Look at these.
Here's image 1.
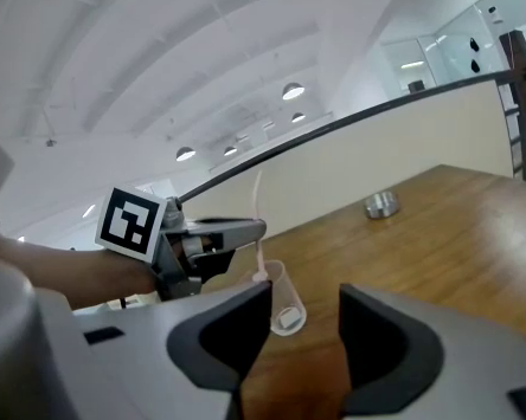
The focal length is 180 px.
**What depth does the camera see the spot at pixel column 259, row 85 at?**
4209 mm

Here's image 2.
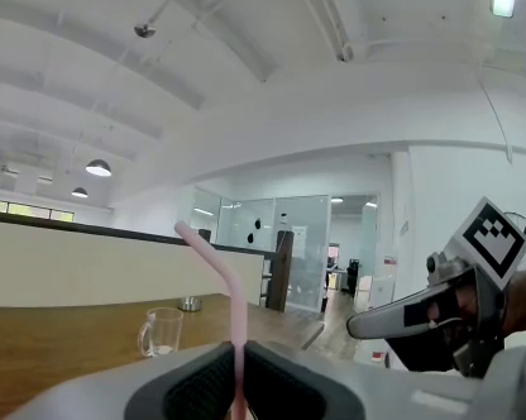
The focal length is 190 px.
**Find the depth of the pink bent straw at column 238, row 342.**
85 mm

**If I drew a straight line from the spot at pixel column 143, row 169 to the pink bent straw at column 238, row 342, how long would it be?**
5262 mm

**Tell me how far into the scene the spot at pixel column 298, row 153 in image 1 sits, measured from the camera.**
563 mm

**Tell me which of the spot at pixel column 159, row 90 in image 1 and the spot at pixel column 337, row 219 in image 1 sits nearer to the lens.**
the spot at pixel column 337, row 219 in image 1

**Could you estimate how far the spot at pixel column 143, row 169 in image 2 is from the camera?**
4299 mm

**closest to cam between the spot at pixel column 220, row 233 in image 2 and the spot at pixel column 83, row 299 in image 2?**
the spot at pixel column 83, row 299 in image 2

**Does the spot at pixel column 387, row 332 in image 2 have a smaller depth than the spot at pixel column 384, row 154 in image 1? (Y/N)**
Y

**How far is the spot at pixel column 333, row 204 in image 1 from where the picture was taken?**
579 mm

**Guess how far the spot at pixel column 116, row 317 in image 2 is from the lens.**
426 mm

